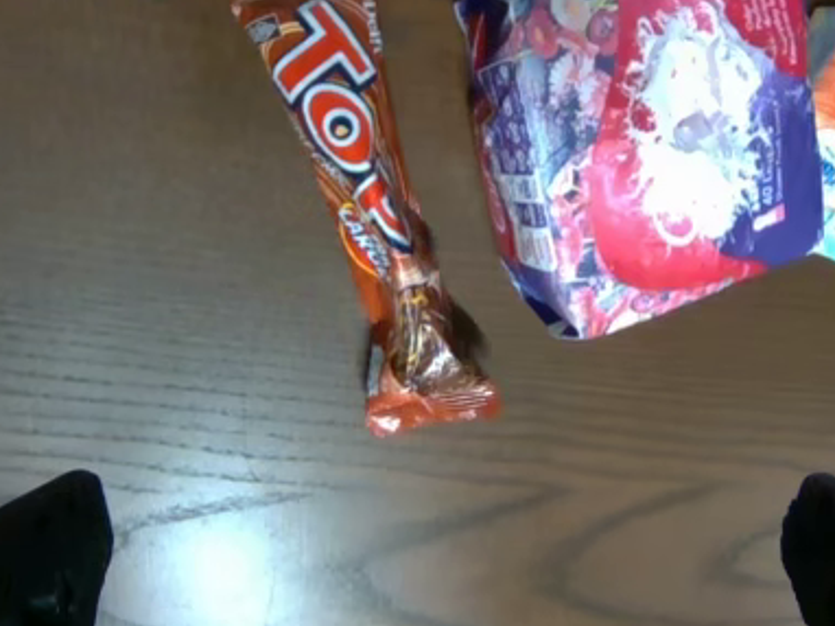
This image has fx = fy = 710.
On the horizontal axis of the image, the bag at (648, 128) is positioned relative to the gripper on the right.
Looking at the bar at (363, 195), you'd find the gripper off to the right in this shot.
